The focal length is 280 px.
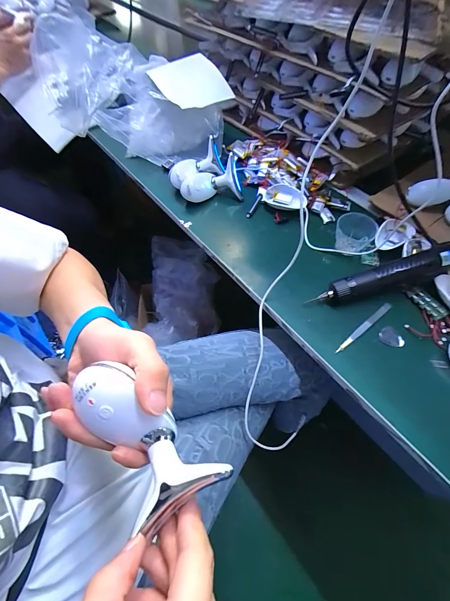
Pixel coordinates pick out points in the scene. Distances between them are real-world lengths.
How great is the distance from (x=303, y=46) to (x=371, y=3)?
161 mm

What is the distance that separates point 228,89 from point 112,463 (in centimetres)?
68.6

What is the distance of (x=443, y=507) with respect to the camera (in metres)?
0.922

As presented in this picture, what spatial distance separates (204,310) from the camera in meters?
0.913

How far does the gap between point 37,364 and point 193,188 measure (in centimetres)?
39.4

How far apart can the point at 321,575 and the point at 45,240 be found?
1.206 metres

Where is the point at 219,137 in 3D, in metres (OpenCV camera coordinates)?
(-0.011, -0.362, 0.620)

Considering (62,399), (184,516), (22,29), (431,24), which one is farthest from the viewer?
(22,29)

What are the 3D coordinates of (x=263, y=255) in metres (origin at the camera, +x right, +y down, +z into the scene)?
(0.083, -0.097, 0.591)

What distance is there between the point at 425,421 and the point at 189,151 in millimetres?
682

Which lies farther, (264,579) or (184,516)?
(264,579)

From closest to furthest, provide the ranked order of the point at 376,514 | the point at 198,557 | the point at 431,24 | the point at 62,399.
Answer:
1. the point at 198,557
2. the point at 62,399
3. the point at 431,24
4. the point at 376,514

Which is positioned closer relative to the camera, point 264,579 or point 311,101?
point 311,101

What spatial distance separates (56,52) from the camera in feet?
2.036

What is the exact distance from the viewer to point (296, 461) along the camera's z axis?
1.077 m

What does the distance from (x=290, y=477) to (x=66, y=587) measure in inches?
37.40

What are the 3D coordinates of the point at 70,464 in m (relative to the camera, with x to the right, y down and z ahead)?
(-0.177, 0.187, 0.323)

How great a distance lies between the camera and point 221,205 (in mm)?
580

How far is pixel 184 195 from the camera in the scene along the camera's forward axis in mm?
535

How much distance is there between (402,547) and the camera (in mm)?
889

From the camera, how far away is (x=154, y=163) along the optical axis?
611 mm

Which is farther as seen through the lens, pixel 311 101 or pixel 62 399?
pixel 311 101

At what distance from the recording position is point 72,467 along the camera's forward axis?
326 millimetres
